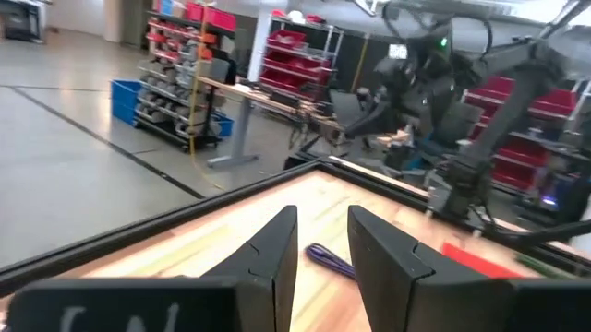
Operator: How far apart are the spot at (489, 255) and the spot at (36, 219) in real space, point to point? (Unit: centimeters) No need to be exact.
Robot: They're about 205 centimeters apart.
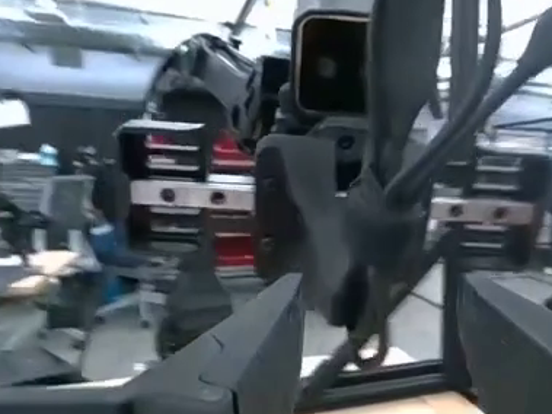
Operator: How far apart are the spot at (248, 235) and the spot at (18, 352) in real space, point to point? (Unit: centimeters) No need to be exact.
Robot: They're about 132 centimeters apart.
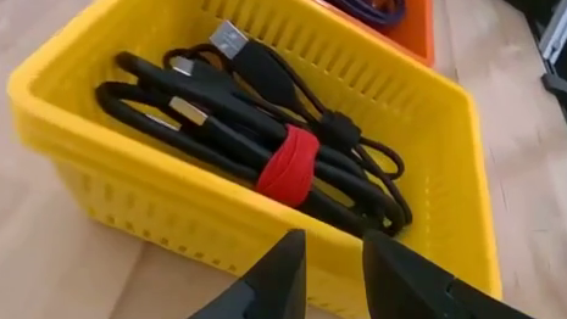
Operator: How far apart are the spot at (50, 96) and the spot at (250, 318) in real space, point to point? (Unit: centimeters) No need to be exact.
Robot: They're about 8 centimeters apart.
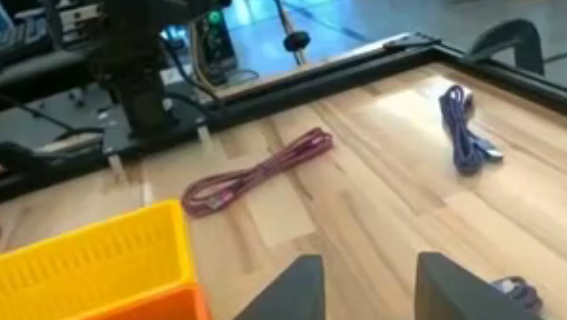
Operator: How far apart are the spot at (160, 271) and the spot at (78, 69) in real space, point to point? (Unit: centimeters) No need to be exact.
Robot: They're about 85 centimeters apart.
